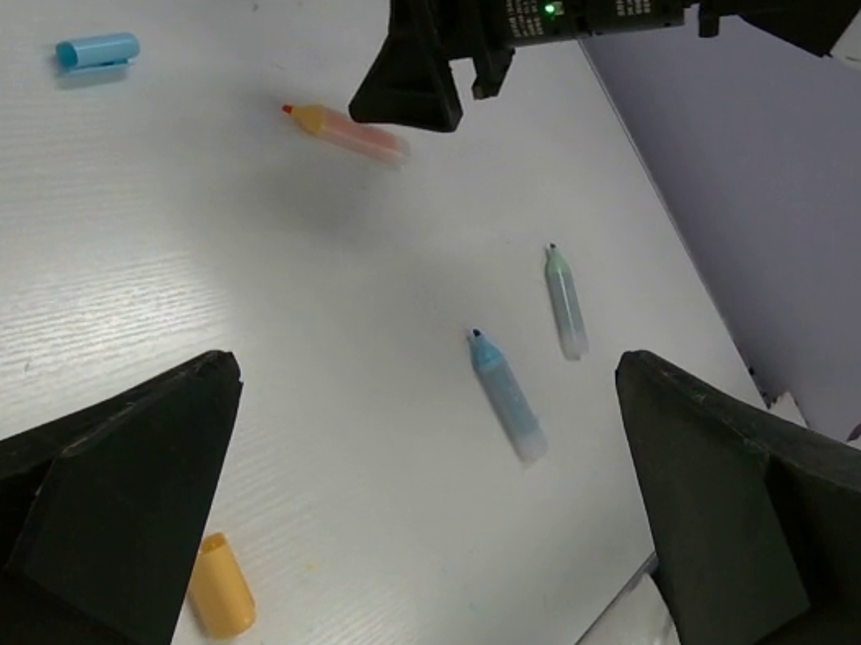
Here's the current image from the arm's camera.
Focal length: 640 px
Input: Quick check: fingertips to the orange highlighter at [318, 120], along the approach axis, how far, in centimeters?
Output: 31 centimeters forward.
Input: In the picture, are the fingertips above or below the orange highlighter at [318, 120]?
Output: In the picture, the fingertips are below the orange highlighter at [318, 120].
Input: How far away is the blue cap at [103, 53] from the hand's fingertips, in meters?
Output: About 0.32 meters from the blue cap at [103, 53].
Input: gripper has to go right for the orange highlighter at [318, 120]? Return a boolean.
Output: false
